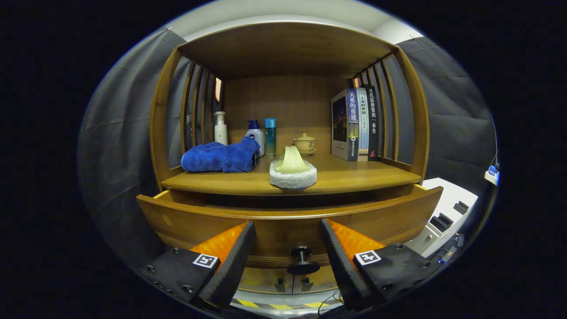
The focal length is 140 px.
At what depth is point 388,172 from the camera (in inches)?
9.53

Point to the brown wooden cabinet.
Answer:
[288,48]

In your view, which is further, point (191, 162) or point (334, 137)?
point (334, 137)

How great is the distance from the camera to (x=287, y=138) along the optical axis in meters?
0.552

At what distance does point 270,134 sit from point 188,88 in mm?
333

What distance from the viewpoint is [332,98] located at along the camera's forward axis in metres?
0.471

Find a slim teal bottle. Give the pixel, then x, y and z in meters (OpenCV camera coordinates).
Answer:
(270, 137), at (-0.045, -0.088, 0.487)

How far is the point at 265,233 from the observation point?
143 millimetres

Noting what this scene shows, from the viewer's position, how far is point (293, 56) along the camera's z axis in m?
0.343

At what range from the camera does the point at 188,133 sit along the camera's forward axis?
0.331m

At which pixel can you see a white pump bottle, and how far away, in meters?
(220, 128), 0.464 meters

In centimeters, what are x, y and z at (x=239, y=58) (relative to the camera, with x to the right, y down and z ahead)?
(-14.9, -38.1, 33.4)

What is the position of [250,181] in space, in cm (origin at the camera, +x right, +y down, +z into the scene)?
(-5.5, 4.1, 23.1)

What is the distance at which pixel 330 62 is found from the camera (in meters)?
0.365

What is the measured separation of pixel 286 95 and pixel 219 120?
0.927ft

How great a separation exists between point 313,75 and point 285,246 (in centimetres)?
64.3

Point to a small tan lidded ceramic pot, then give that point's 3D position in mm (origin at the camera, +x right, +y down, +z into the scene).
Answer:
(305, 143), at (71, -59, 468)

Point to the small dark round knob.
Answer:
[302,260]

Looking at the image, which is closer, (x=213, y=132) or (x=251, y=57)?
(x=251, y=57)

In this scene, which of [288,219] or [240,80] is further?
[240,80]

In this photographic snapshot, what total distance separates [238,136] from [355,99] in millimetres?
458

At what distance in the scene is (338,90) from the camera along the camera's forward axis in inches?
19.60

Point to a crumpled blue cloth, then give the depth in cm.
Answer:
[220, 157], 27.5 cm
